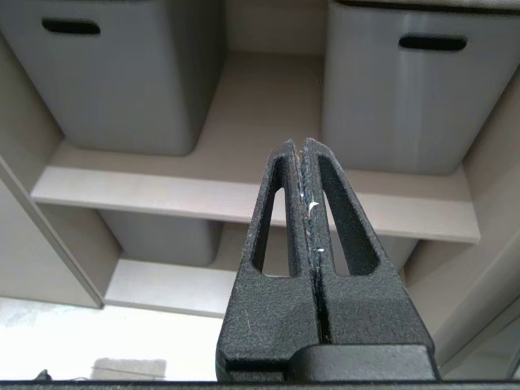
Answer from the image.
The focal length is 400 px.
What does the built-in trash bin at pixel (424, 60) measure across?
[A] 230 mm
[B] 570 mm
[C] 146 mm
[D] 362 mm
[A] 230 mm

